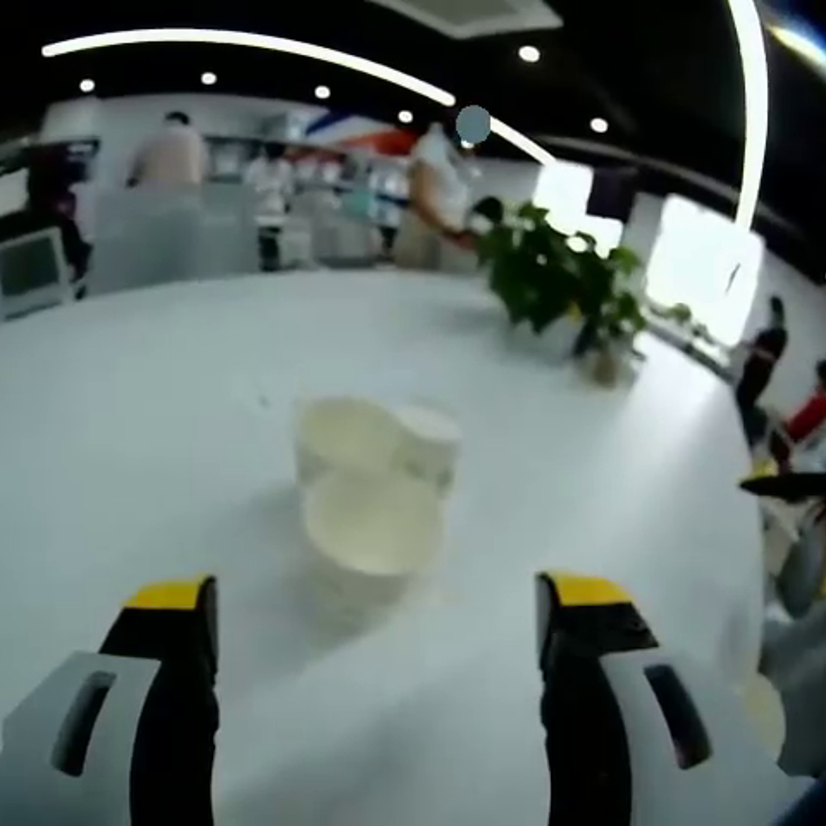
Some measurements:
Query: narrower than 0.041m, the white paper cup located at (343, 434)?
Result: no
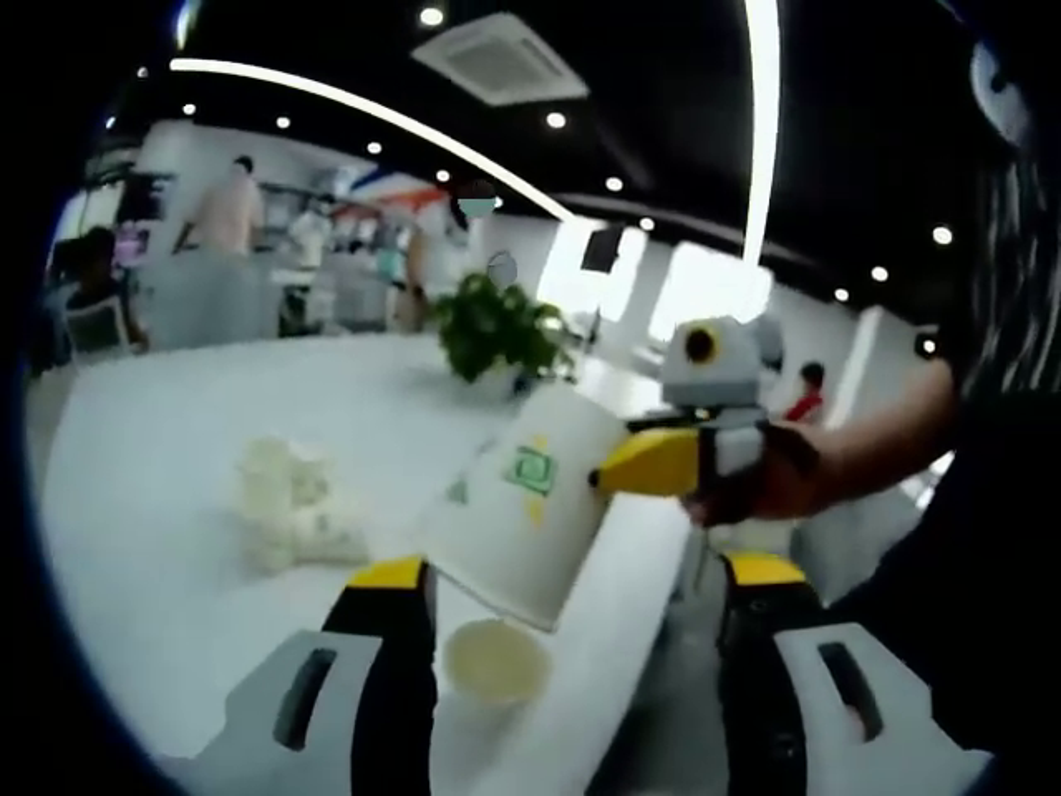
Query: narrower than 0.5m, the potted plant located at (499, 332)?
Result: yes
